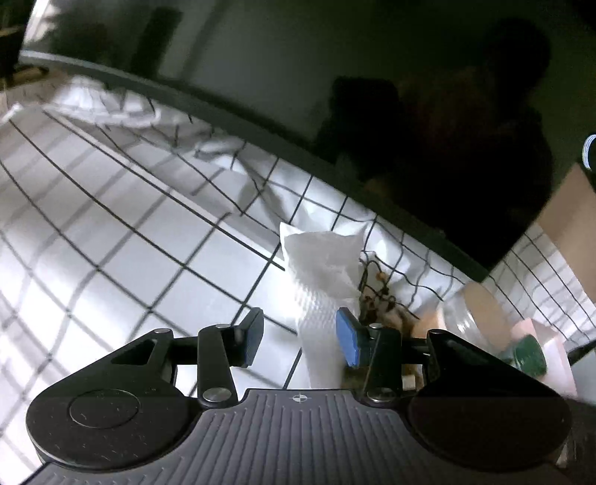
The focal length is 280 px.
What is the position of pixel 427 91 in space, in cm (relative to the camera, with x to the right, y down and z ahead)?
(10.3, -12.4, 18.3)

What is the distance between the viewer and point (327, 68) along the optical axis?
19.4 centimetres

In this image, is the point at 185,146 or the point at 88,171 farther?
the point at 185,146

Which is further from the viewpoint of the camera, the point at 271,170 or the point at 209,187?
the point at 271,170

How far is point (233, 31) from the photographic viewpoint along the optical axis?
0.19m

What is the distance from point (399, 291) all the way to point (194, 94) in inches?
11.83

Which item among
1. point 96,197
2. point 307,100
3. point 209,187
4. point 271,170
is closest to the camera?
point 96,197

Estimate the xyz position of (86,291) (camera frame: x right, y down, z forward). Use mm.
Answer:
(-138, 30, 142)

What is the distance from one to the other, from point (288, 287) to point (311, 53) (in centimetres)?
18.7

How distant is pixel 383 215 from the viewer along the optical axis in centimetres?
24.8

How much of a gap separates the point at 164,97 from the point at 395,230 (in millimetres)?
295

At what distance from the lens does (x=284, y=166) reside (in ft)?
1.07

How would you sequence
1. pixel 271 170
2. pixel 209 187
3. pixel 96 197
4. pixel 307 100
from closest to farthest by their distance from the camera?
pixel 96 197 → pixel 307 100 → pixel 209 187 → pixel 271 170

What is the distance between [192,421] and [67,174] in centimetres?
23.4

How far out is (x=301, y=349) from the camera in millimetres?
176

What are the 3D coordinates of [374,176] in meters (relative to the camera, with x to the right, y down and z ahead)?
(0.066, -0.061, 0.233)

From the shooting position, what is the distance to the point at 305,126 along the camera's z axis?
0.23 m

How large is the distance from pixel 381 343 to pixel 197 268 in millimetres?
136

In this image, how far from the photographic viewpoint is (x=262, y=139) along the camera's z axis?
241mm

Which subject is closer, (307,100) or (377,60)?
(377,60)

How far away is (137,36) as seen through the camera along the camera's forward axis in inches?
7.54

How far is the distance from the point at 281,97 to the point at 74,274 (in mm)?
213

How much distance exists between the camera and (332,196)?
315mm
